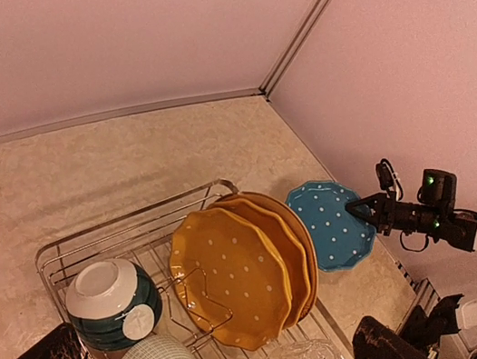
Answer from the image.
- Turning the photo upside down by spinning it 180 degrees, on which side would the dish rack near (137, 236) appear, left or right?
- right
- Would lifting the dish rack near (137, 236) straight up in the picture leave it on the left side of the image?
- yes
